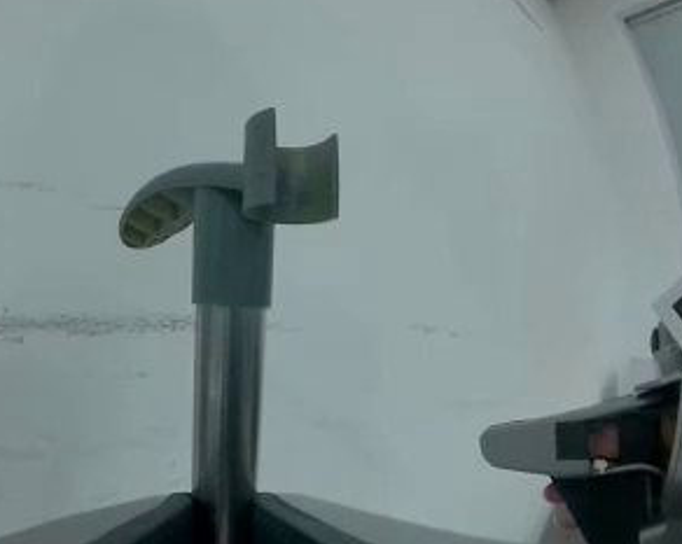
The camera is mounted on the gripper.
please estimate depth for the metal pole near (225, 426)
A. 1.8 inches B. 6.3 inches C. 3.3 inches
C
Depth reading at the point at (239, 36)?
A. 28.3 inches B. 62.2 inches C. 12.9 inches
C
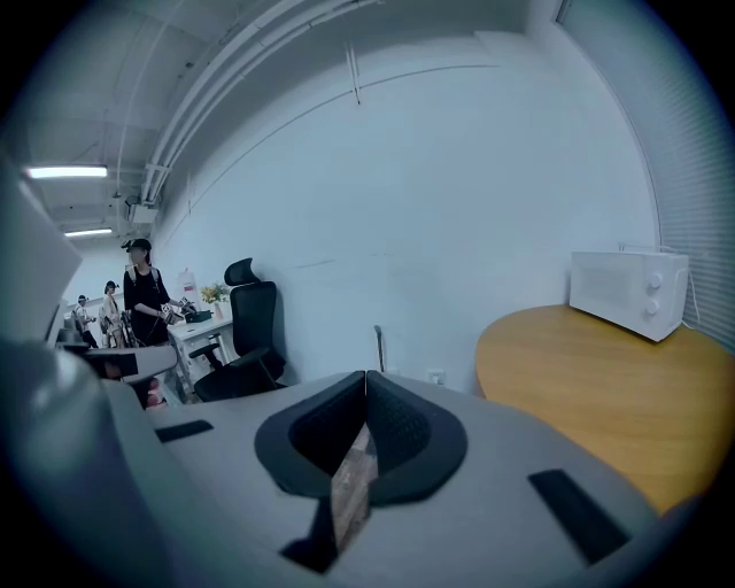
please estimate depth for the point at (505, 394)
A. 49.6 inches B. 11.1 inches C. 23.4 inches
B
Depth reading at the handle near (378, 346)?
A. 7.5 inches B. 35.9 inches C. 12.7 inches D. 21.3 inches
B
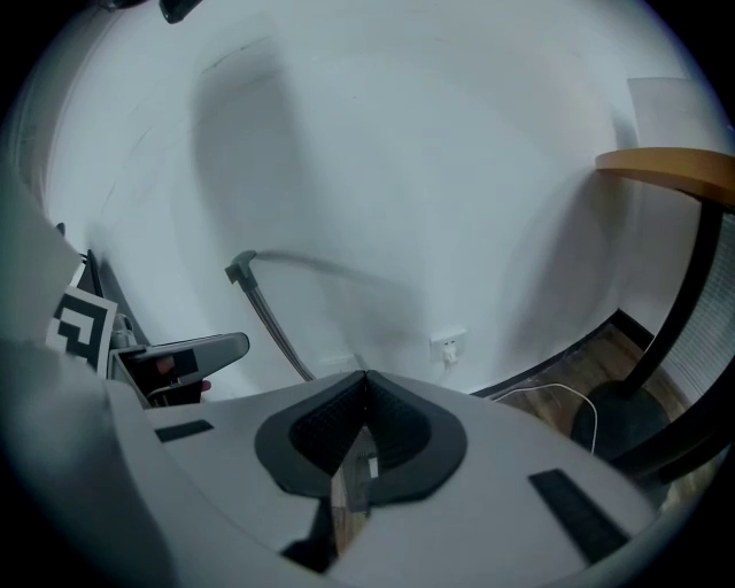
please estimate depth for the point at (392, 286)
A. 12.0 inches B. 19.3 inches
A
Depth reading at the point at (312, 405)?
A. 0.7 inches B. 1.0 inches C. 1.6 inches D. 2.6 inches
D
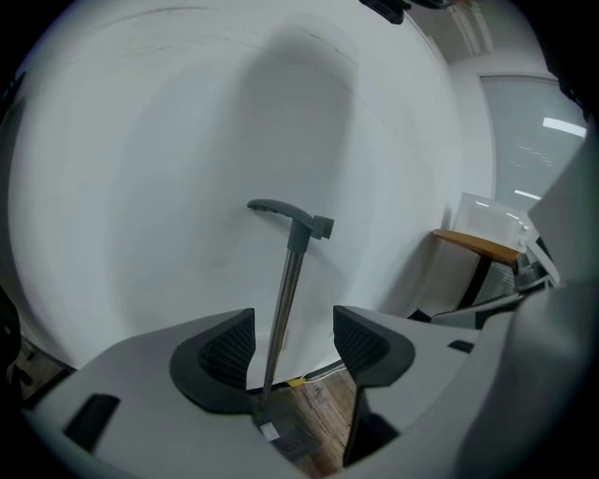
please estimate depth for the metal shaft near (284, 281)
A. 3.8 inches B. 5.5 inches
B
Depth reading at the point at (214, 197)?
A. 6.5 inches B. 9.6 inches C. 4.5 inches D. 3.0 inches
A
